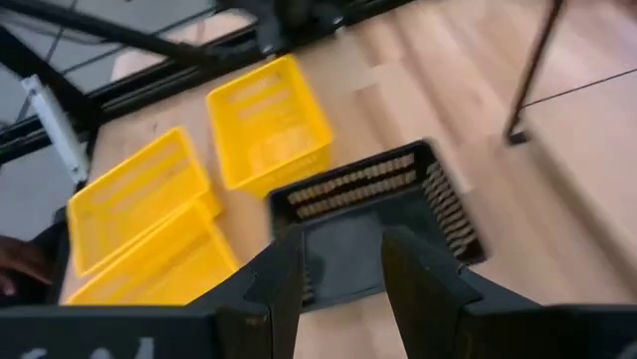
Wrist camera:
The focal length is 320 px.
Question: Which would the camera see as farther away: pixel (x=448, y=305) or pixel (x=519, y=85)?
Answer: Pixel (x=519, y=85).

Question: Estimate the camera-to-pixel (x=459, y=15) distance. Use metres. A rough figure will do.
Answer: About 0.42 meters.

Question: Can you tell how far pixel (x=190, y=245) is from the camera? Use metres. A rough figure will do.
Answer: About 0.34 meters.

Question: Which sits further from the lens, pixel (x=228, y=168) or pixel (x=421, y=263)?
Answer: Pixel (x=228, y=168).

